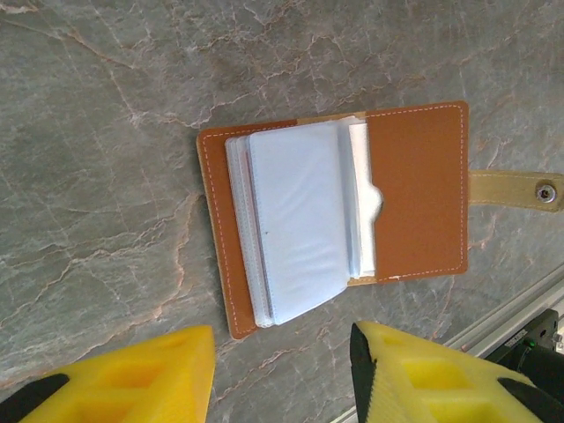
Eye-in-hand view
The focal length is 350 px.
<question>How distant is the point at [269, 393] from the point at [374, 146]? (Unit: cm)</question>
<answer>It comes to 15.4 cm.</answer>
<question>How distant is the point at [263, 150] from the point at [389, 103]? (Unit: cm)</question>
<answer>It comes to 11.3 cm.</answer>
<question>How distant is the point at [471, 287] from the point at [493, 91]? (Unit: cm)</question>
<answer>It comes to 17.5 cm.</answer>
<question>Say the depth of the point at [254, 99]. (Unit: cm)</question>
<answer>Close to 17.0 cm.</answer>
